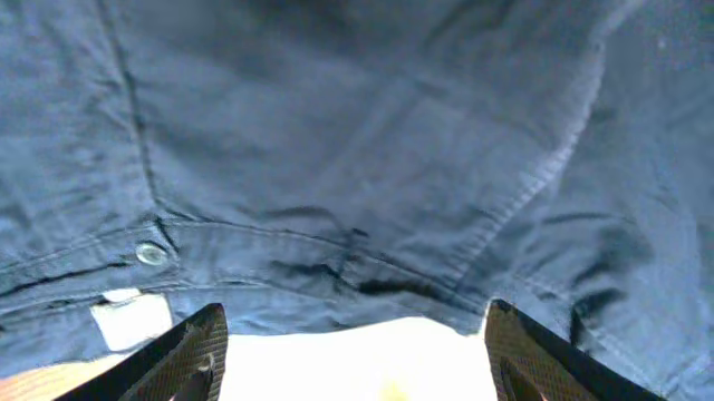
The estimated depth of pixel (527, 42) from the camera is 193 millimeters.
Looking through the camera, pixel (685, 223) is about 252 millimeters away.
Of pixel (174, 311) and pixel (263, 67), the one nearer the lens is pixel (263, 67).
